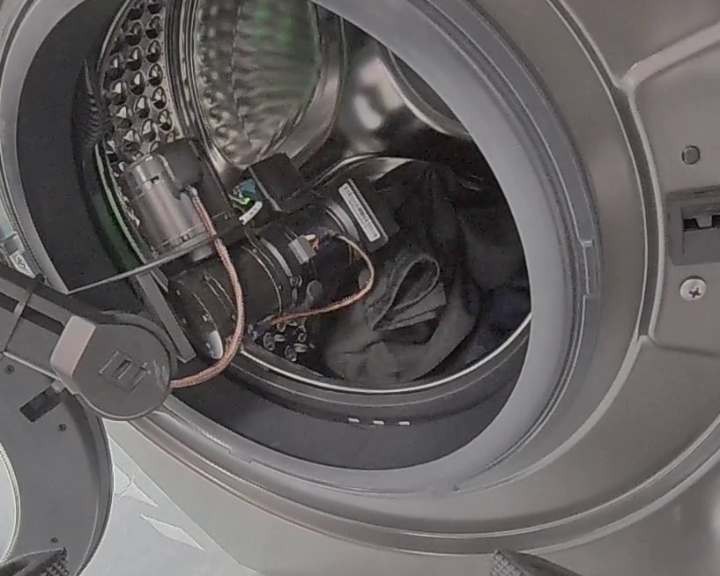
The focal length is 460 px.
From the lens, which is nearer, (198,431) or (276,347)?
(198,431)

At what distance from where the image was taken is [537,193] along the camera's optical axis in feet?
0.43

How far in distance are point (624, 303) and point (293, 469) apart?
243 mm

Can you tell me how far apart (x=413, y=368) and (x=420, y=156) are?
0.719 ft

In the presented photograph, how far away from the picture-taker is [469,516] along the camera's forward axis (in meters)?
0.26

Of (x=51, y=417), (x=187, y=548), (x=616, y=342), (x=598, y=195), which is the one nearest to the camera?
(x=598, y=195)

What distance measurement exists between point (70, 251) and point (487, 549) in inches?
13.52

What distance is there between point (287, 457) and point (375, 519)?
0.08 metres

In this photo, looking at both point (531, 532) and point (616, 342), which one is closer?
point (616, 342)

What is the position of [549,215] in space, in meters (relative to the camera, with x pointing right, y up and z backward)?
(0.056, 0.022, -0.134)

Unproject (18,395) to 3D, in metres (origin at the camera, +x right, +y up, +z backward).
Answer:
(-0.256, -0.081, -0.279)

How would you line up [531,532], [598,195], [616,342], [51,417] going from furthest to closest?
[51,417], [531,532], [616,342], [598,195]

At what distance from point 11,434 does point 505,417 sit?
35.2 centimetres

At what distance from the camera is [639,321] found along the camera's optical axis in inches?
5.69

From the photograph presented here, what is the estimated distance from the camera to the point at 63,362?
18.9cm

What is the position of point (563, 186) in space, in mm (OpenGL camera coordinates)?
(59, 29, -128)

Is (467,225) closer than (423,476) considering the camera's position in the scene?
No

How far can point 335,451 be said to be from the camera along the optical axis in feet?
1.01

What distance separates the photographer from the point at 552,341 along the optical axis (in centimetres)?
16.0

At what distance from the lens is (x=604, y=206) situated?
5.06 inches

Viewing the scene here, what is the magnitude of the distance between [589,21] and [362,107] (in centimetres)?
34.3

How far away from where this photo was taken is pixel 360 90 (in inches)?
16.32

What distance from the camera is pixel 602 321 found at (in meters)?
0.15
